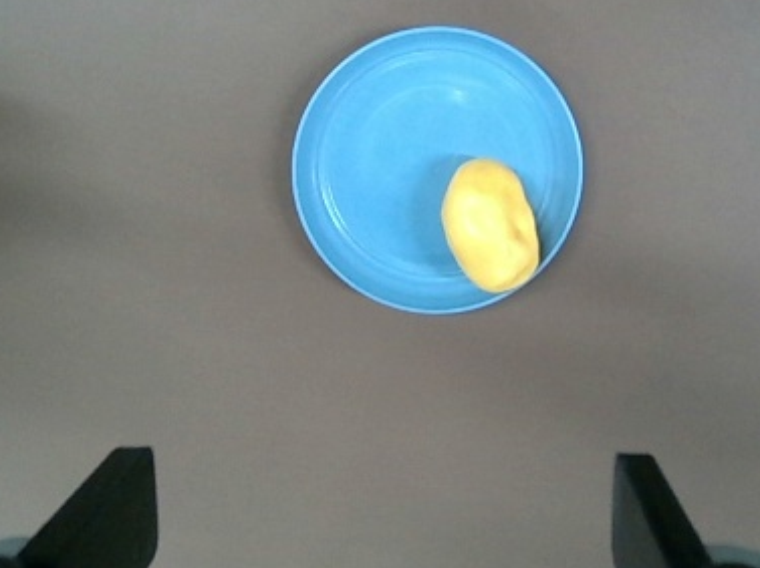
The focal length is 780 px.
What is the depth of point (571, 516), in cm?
59.9
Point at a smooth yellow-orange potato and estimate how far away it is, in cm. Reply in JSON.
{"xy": [488, 222], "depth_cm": 50.5}
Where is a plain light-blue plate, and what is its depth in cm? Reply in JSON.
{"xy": [434, 97], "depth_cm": 54.2}
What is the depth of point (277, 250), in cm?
56.1
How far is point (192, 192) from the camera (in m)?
0.552
